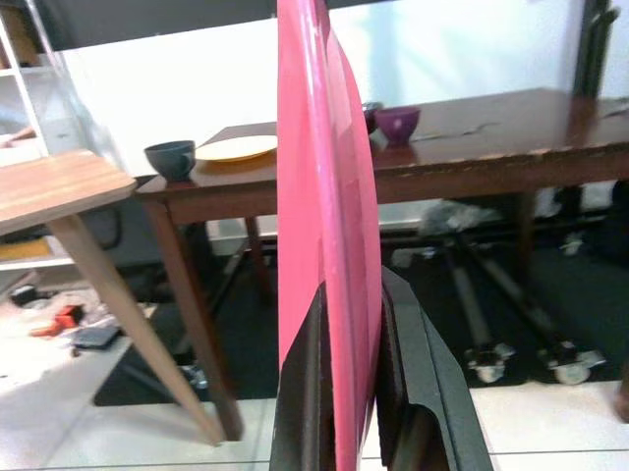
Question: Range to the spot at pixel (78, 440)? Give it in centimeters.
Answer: 106.4

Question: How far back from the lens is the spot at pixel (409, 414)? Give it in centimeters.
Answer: 6.7

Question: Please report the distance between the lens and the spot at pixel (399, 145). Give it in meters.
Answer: 0.803

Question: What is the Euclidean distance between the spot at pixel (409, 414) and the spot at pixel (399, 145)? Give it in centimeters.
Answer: 77.9

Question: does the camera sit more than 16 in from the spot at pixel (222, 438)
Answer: Yep.

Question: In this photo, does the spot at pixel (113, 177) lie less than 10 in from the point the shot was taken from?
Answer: Nope.

